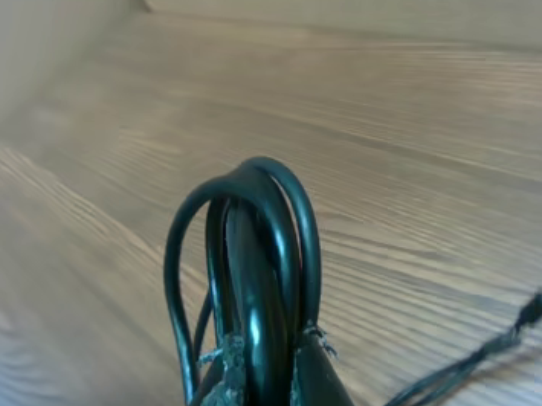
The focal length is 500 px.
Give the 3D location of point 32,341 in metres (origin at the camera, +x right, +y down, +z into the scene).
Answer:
(-0.255, 0.148, 0.546)

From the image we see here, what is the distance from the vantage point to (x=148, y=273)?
1.743 feet

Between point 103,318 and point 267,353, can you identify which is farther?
point 103,318

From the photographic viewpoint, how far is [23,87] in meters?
0.937

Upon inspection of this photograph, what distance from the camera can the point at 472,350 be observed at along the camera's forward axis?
1.143 ft

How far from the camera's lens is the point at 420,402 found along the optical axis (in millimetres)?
343

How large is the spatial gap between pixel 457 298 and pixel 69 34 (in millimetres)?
892

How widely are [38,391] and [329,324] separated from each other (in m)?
0.301

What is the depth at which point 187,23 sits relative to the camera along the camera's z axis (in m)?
0.879

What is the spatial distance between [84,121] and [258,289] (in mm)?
795

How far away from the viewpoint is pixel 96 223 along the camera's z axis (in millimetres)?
625

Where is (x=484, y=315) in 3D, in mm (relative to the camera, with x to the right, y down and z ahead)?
(155, 81, 359)

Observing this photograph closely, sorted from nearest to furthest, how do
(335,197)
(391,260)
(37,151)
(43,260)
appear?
(391,260) < (335,197) < (43,260) < (37,151)

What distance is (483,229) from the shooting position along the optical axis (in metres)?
0.398

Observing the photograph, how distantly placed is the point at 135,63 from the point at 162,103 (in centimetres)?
17.5

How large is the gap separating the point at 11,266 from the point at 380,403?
50.6 cm

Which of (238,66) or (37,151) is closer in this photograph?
(238,66)

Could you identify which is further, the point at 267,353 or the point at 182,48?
the point at 182,48

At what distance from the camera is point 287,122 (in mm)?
587

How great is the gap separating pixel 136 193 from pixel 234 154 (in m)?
0.138

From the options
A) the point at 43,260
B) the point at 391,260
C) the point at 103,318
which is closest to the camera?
the point at 391,260

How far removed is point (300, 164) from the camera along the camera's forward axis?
533 mm

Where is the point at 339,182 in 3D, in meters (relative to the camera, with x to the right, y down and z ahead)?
(0.069, -0.021, 0.494)
